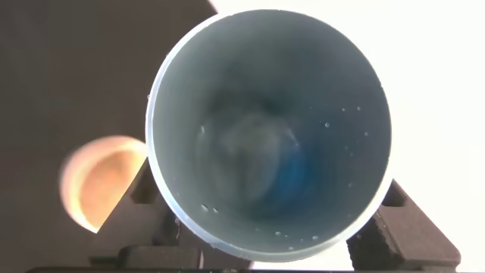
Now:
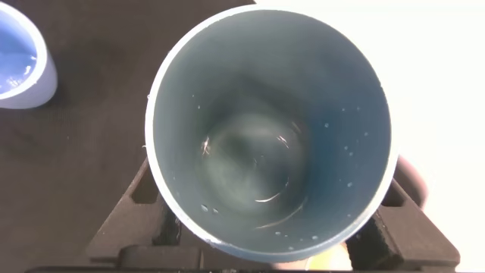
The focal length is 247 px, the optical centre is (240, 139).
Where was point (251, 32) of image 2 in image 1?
moved
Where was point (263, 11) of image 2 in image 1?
moved
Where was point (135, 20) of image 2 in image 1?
out of view
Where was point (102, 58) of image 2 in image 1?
out of view
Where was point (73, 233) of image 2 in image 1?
out of view
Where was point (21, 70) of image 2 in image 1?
out of view
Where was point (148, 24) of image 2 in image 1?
out of view
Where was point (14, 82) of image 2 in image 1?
out of view
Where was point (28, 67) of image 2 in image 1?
out of view
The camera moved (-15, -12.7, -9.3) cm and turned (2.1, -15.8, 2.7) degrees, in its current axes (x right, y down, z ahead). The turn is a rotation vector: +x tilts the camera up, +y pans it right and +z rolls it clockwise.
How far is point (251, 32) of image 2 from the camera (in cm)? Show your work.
Same point in image 1: it moved, so can't triangulate
Depth ≈ 9.1 cm
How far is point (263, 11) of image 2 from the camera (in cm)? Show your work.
Same point in image 1: it moved, so can't triangulate
Depth ≈ 8.2 cm
